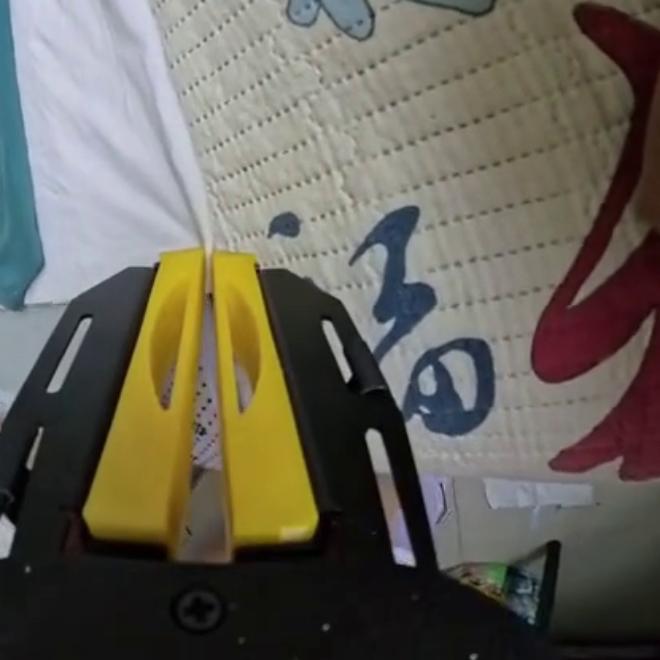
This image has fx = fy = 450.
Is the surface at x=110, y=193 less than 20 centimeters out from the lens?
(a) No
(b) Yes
a

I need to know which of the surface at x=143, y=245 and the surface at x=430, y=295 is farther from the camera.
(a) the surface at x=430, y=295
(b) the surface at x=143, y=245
b

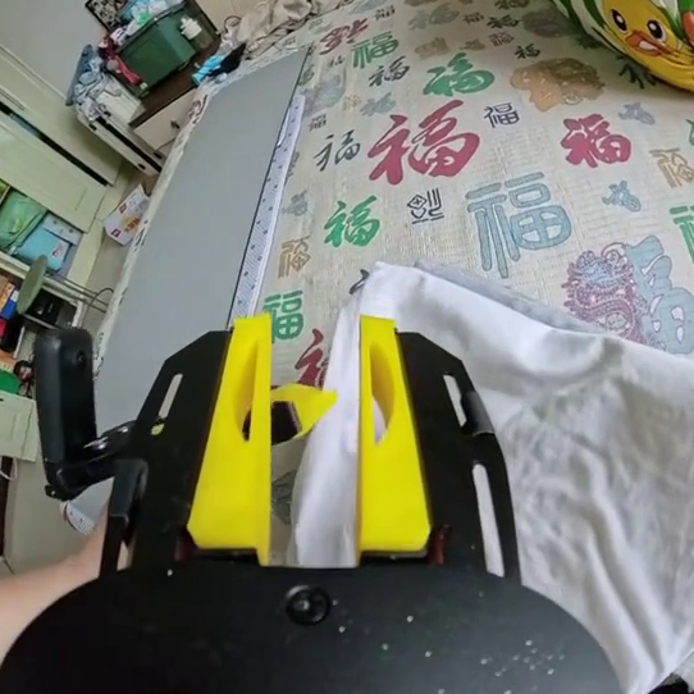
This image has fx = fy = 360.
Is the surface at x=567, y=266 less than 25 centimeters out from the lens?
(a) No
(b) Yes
a

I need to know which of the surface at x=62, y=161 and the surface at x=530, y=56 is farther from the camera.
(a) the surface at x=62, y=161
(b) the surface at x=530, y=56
a

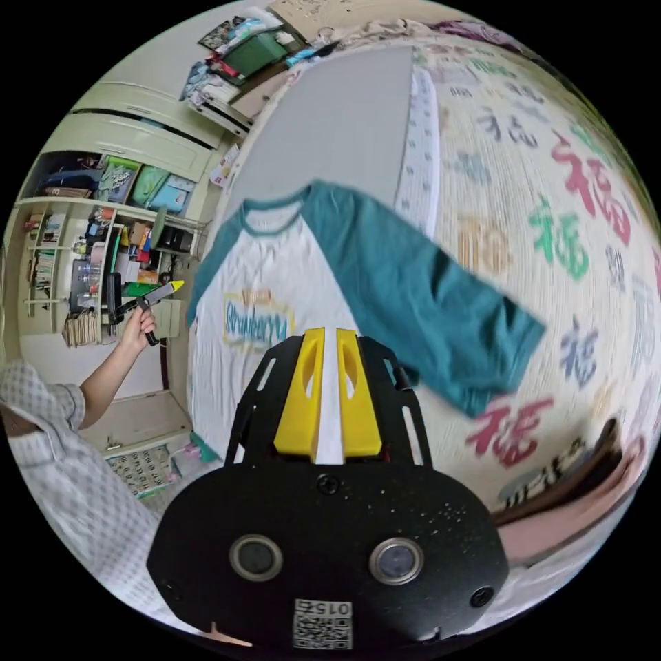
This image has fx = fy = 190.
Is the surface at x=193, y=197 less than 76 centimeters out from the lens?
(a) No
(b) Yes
a

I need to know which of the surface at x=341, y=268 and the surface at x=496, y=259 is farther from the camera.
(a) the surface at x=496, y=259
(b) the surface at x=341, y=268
b

